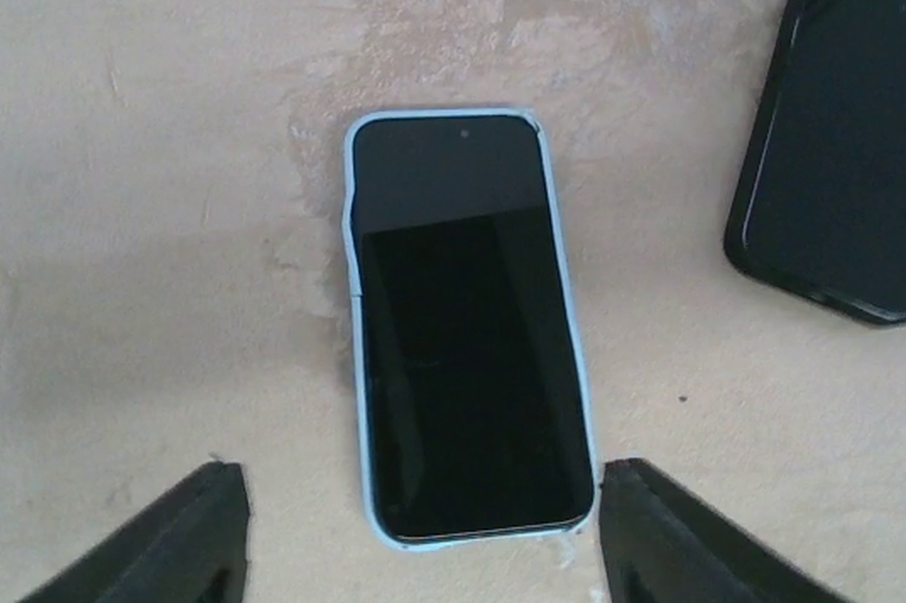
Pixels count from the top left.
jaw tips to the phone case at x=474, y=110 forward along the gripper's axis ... 7 inches
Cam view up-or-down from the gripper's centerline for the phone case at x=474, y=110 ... up
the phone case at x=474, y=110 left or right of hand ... right
